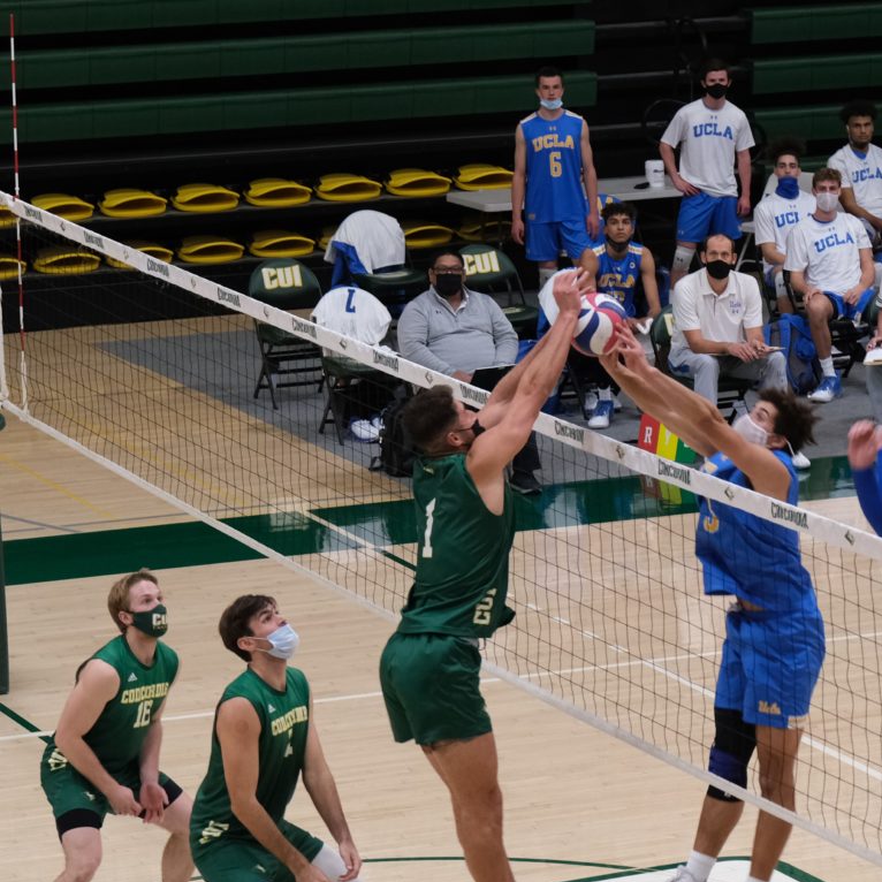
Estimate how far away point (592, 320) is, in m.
14.991
